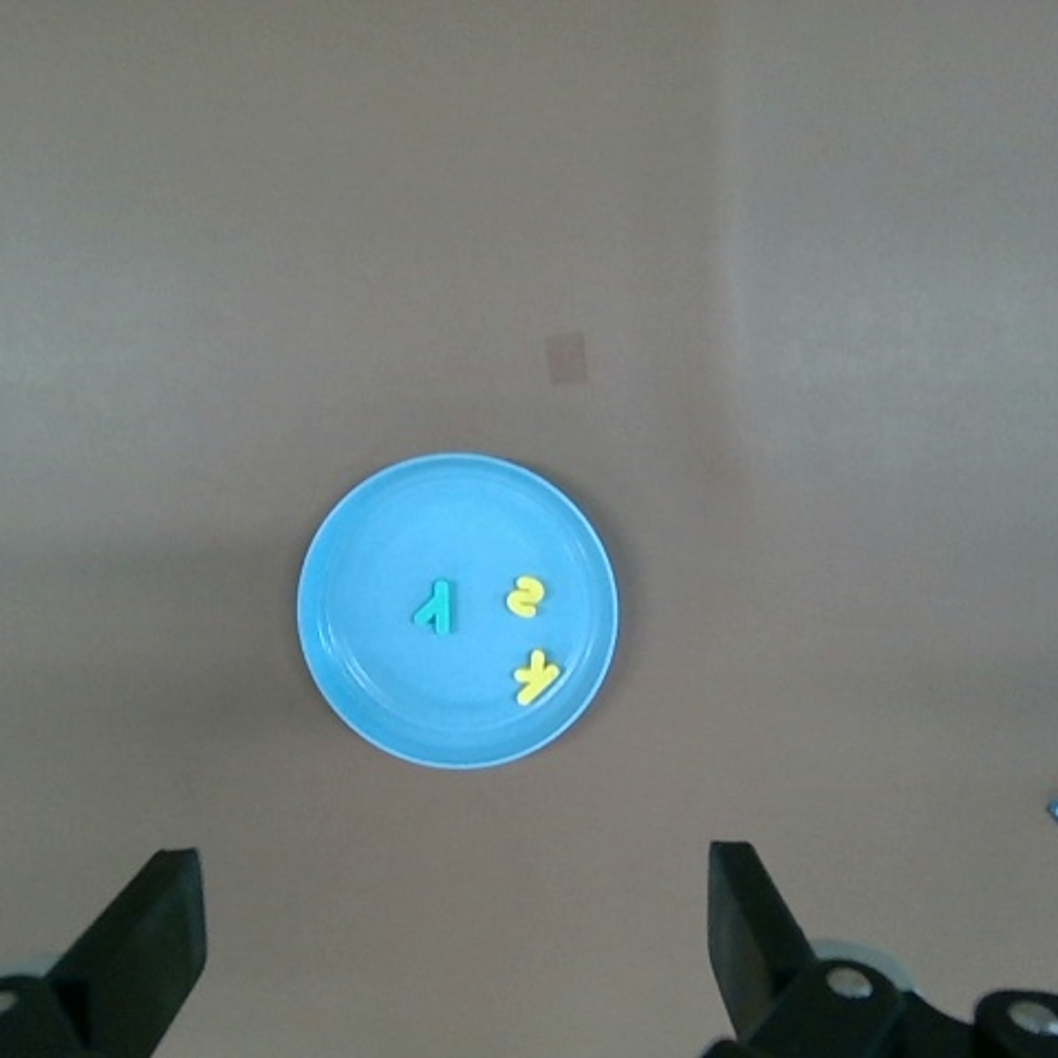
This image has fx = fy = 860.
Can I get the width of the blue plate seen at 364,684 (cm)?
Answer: Around 19.9 cm across.
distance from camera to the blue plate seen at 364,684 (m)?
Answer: Maybe 0.549 m.
